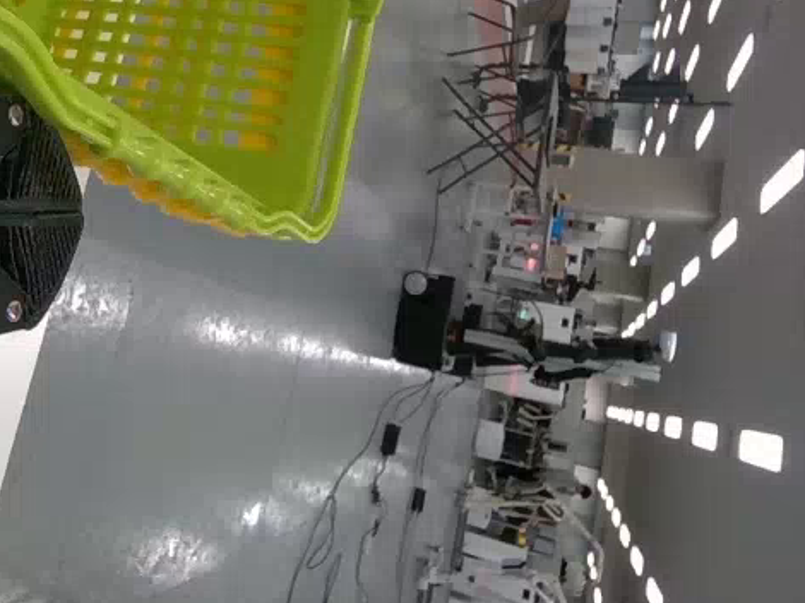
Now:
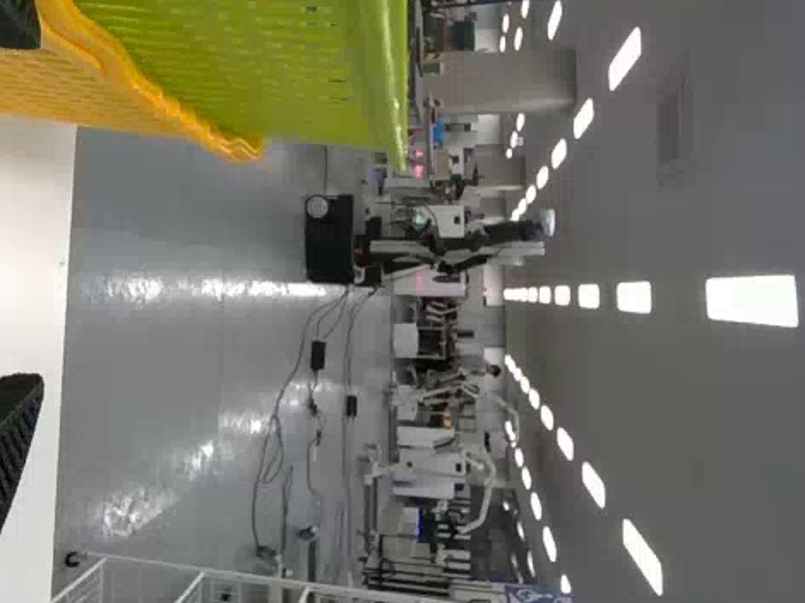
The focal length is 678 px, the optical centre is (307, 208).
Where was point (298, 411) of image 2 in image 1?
[359, 495]
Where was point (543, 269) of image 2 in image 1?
[655, 395]
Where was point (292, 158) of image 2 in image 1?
[397, 228]
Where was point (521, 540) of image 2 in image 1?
out of view
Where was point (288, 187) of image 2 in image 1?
[387, 258]
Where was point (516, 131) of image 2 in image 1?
[645, 239]
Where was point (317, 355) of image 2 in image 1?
[390, 438]
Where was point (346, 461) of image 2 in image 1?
[402, 560]
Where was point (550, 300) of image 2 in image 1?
[658, 429]
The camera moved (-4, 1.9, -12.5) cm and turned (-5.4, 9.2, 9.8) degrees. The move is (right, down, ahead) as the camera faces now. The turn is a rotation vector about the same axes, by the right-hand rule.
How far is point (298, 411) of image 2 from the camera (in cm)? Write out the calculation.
Match in image 1: (359, 495)
Lens distortion: small
Corrected for the turn = (359, 495) rotated by (5.4, -9.2, -9.8) degrees = (291, 418)
Parallax in x = 291 - 298 = -7 px, too small to triangulate
Depth: about 429.8 cm
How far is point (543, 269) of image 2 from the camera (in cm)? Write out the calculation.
Match in image 1: (655, 395)
Lens distortion: small
Corrected for the turn = (655, 395) rotated by (5.4, -9.2, -9.8) degrees = (542, 270)
Parallax in x = 542 - 543 = -1 px, too small to triangulate
Depth: about 906.6 cm
